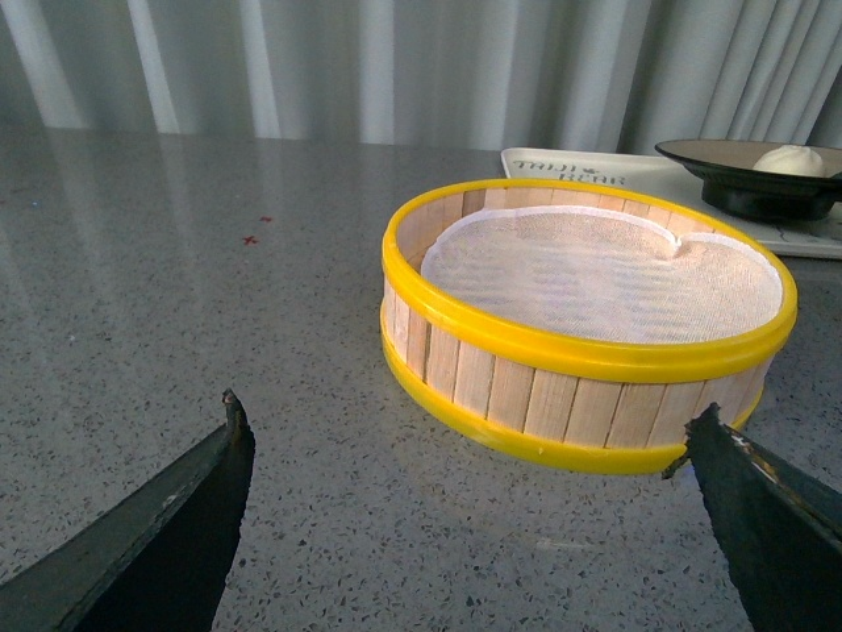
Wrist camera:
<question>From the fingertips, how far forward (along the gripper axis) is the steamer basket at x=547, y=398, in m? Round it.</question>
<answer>0.10</answer>
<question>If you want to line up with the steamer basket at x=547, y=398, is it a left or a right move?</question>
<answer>right</answer>
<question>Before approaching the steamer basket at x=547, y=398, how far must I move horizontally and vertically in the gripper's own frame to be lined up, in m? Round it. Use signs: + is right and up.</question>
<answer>0.04, -0.07</answer>
